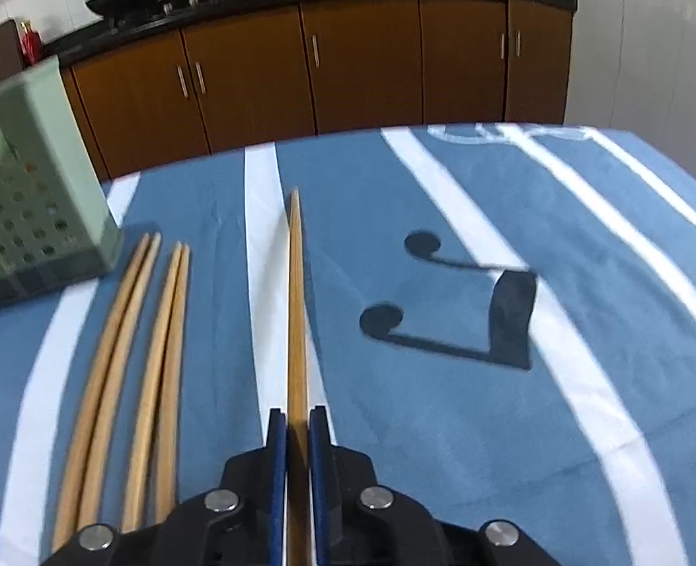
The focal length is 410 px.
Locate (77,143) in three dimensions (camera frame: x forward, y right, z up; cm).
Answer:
(20.5, -16.7, 9.4)

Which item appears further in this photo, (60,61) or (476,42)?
(476,42)

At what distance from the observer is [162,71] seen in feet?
3.565

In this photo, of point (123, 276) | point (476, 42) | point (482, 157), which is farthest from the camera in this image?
point (476, 42)

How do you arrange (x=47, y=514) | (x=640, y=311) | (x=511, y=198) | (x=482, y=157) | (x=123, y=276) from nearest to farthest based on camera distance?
(x=47, y=514) → (x=640, y=311) → (x=123, y=276) → (x=511, y=198) → (x=482, y=157)

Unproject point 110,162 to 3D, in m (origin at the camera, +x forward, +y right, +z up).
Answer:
(1.212, -0.816, 0.448)

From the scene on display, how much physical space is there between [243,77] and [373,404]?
1.313 metres

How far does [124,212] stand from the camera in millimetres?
299

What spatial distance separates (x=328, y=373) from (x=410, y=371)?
36 millimetres

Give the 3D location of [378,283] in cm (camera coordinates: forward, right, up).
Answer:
(21.8, 1.6, 0.0)

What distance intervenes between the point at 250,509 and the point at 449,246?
0.655ft

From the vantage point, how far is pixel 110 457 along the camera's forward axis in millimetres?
141

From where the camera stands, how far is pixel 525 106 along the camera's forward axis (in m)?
1.540

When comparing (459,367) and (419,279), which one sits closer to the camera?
(459,367)

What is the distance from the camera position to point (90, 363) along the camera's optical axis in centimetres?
18.1

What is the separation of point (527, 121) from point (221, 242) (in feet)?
5.781

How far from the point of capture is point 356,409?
0.161 m

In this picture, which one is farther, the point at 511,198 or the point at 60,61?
the point at 60,61

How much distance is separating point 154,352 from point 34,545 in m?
0.112

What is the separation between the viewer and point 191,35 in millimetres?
1045

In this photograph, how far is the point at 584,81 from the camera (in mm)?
1411

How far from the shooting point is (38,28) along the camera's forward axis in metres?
1.142

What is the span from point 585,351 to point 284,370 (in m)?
0.148
